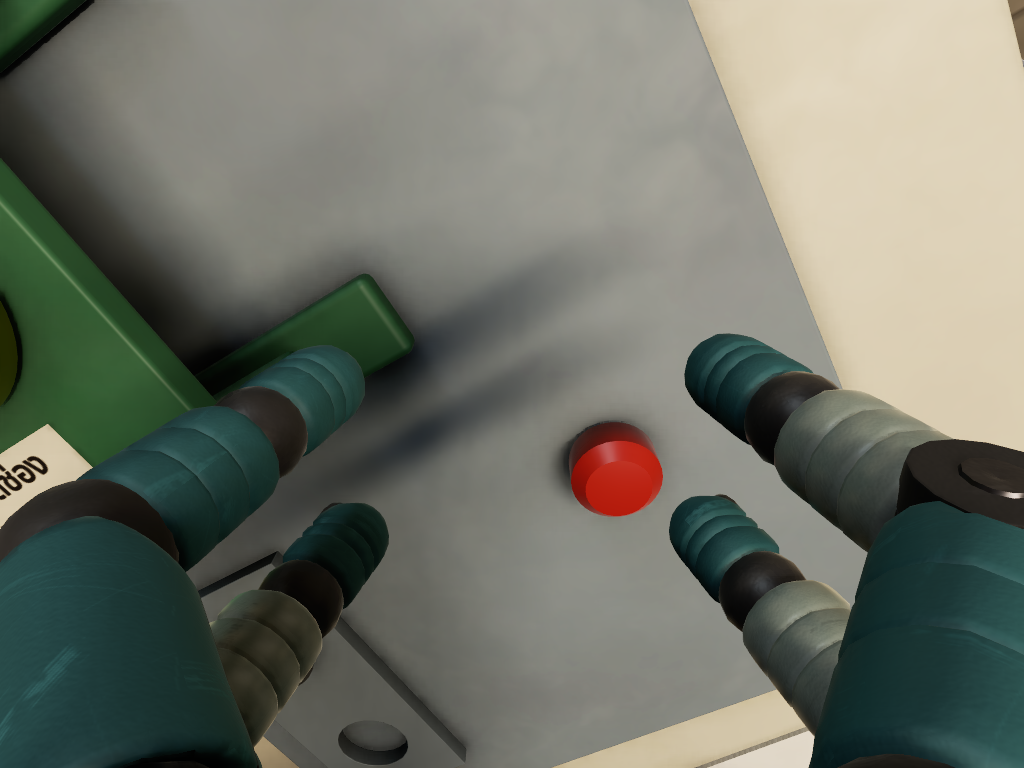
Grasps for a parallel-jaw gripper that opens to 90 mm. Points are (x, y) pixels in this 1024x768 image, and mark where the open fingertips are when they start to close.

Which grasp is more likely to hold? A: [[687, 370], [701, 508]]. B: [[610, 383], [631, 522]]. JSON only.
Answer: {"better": "B", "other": "misses"}

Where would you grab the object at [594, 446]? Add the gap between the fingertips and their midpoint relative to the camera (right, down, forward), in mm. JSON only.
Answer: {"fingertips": [[547, 472], [678, 444]], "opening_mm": 64, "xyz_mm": [48, 36, 292]}

